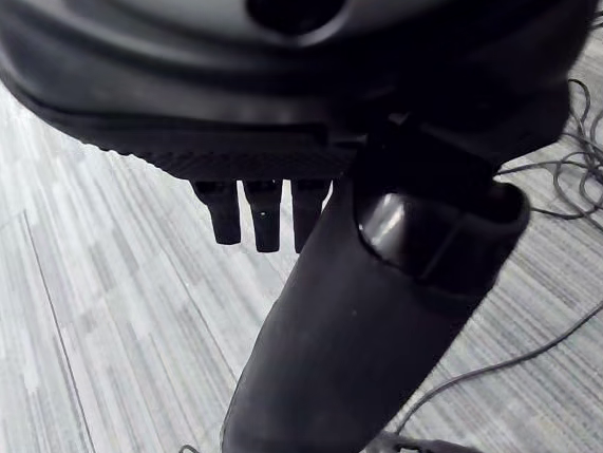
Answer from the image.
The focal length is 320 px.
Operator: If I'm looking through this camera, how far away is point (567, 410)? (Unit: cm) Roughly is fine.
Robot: 45 cm
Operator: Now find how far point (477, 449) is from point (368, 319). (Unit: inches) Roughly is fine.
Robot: 23 in
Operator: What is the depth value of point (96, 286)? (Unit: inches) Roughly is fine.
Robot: 36 in
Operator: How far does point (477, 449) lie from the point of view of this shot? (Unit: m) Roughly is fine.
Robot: 0.47 m
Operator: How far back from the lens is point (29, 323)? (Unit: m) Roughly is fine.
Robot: 0.94 m
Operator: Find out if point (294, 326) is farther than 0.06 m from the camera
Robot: yep
